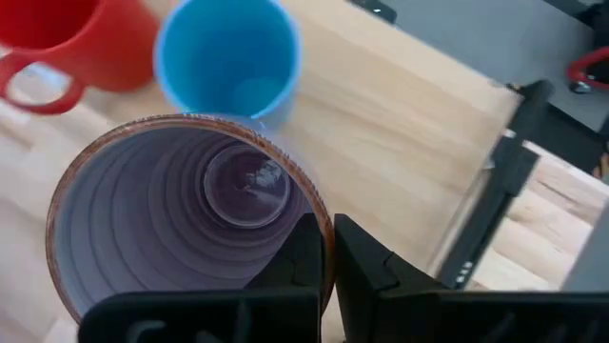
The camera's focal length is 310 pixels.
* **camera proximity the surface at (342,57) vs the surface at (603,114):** the surface at (342,57)
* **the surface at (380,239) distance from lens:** 26 centimetres
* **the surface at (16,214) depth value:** 42 centimetres
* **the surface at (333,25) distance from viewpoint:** 27 centimetres
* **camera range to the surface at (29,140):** 43 centimetres
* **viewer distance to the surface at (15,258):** 41 centimetres
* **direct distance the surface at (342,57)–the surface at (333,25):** 3 centimetres
